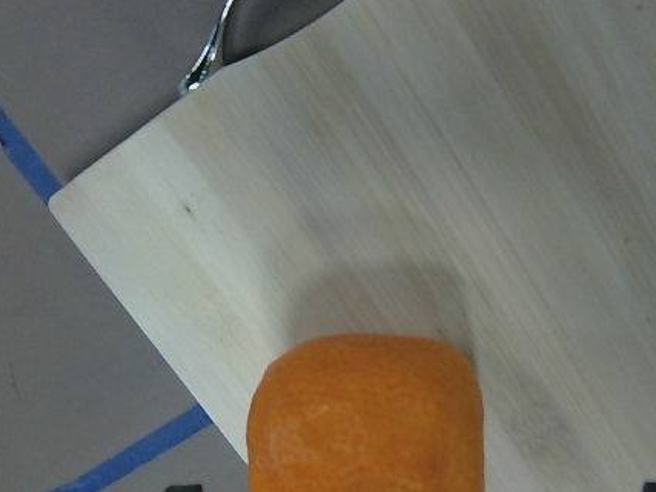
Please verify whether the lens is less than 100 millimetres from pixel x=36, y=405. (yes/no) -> no
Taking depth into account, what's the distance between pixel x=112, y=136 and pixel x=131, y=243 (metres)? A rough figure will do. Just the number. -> 0.04
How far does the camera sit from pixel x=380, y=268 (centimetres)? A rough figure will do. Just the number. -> 23
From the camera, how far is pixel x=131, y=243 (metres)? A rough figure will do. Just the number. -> 0.25
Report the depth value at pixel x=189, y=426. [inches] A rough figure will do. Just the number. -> 11
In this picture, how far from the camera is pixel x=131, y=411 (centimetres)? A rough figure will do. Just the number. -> 28
